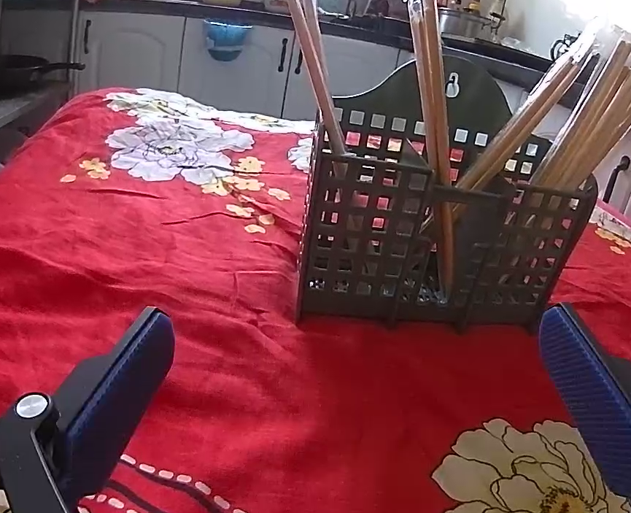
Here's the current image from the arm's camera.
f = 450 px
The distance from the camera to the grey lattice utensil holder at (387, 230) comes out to 25 centimeters.
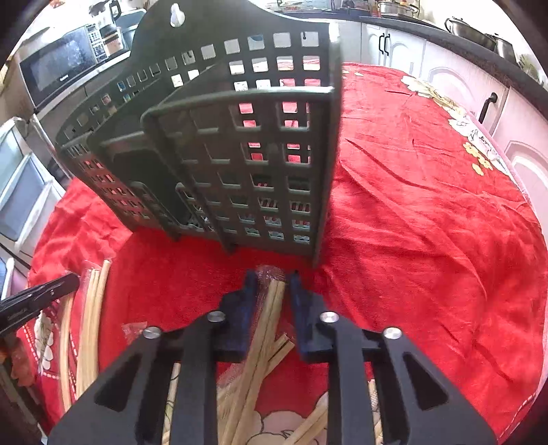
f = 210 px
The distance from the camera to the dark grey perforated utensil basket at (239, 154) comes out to 8 centimeters.
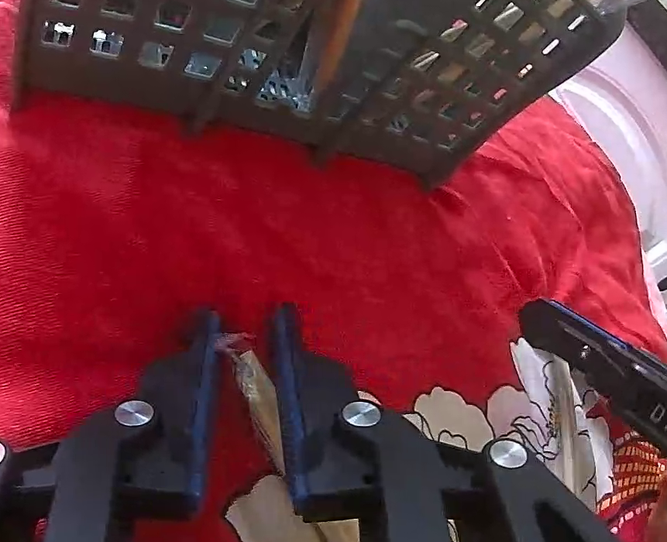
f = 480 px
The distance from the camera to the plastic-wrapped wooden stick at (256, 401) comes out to 11 centimeters.
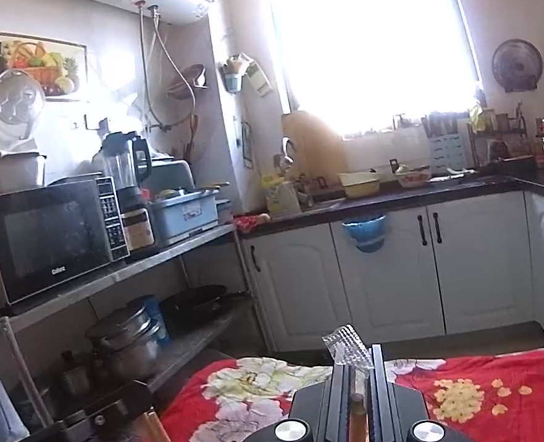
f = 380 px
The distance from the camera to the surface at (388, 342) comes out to 159 centimeters.
